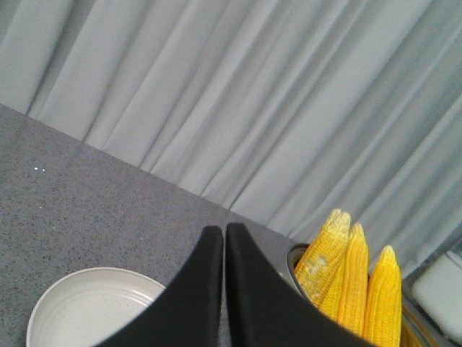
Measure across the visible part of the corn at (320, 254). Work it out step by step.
Physical span ≈ 4.3 cm
Edges: (308, 248), (339, 263)
Span in the image = √((339 - 308)² + (263 - 248)²) = 34 px
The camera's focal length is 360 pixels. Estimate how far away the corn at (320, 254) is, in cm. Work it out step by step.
Depth = focal length × physical span / span in the image = 360 × 4.3 / 34 = 45.5 cm
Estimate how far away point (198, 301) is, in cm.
7.3
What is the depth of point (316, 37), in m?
0.73
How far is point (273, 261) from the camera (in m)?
0.76
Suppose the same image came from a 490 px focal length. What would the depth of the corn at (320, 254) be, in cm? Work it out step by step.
Depth = focal length × physical span / span in the image = 490 × 4.3 / 34 = 62.0 cm
